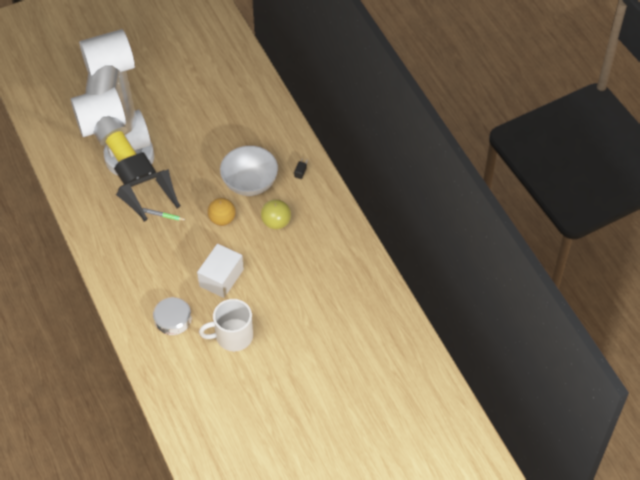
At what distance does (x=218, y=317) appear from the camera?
300.6 cm

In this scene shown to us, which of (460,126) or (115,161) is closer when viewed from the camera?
(115,161)

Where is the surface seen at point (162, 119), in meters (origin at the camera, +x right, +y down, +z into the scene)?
(-0.400, -0.306, 3.387)

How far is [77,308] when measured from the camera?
4115 mm

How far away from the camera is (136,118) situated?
3200mm

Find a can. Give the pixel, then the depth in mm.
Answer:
(172, 316), 3021 mm

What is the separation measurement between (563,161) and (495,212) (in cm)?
105.6

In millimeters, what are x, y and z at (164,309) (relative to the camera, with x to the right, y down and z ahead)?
(-354, 158, 3032)

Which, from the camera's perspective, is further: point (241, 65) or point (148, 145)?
point (241, 65)

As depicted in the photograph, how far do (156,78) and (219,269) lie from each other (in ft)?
2.18

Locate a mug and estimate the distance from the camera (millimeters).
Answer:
(231, 325), 3044 millimeters

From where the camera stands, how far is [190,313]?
9.950 ft

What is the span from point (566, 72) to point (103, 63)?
2133 mm

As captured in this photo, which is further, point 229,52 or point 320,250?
point 229,52

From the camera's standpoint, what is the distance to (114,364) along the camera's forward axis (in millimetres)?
4005

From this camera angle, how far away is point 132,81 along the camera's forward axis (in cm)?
345.8

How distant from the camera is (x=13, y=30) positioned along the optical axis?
3559mm

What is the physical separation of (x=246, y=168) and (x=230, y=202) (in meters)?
0.15

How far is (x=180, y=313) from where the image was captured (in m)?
3.03
